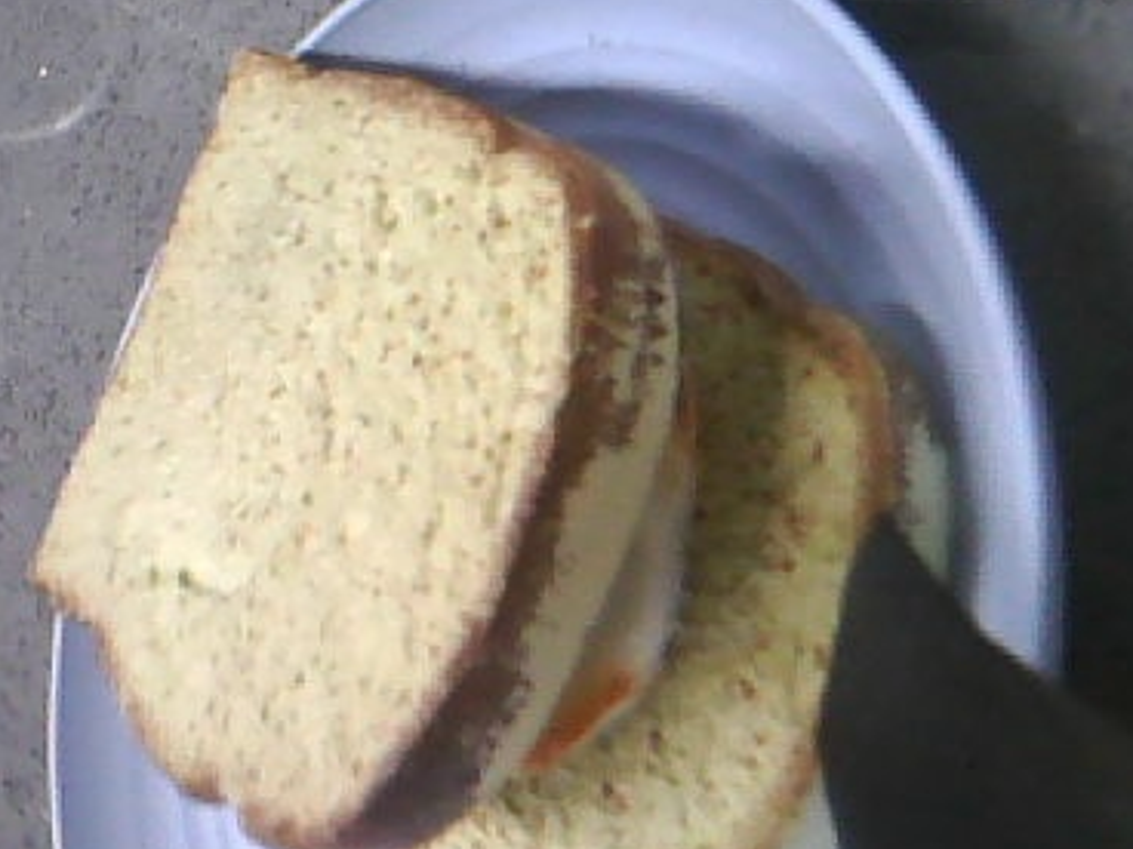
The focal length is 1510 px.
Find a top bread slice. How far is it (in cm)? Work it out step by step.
Pixel: (358, 481)
Opposite edges: (230, 802), (505, 120)
Span in pixels = sqrt((505 - 230)**2 + (802 - 120)**2) = 735 px
Actual span ~ 10.0 cm
Depth = focal length * actual span / span in pixels = 1510 * 10.0 / 735 = 20.5 cm
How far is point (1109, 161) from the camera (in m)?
0.20
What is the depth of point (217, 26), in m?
0.40
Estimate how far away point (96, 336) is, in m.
0.41
